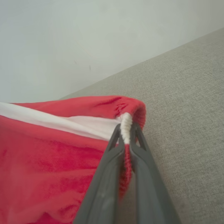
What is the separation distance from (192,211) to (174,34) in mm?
535

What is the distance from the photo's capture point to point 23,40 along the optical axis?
54.4 centimetres

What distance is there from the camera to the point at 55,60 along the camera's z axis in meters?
0.569

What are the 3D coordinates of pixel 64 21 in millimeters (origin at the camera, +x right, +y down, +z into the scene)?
(-141, -277, 505)

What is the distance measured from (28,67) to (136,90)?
1.608 ft

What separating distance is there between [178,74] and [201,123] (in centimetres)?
11.2

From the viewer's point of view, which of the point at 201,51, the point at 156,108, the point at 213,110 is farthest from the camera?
the point at 201,51

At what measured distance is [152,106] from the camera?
0.636 ft

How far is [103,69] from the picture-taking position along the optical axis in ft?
1.875

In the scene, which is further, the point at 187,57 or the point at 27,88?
the point at 27,88

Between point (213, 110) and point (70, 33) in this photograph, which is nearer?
point (213, 110)

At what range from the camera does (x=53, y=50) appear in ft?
1.812

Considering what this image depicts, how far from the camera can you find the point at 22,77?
0.607 meters

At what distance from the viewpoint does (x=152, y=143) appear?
0.494ft

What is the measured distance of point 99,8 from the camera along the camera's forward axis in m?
0.479

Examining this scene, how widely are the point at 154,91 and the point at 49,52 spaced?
460 mm

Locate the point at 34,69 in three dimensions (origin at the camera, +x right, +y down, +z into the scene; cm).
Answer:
(-27.2, -15.0, 58.9)

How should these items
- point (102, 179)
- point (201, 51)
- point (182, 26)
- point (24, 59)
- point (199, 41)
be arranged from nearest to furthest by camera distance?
point (102, 179) → point (201, 51) → point (199, 41) → point (182, 26) → point (24, 59)

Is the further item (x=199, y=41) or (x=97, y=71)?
(x=97, y=71)

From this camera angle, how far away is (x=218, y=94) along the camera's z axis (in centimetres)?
16.1

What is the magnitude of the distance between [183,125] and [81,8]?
488 millimetres

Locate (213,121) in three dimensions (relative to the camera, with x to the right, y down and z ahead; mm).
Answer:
(100, 9, 138)

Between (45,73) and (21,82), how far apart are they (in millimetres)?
102
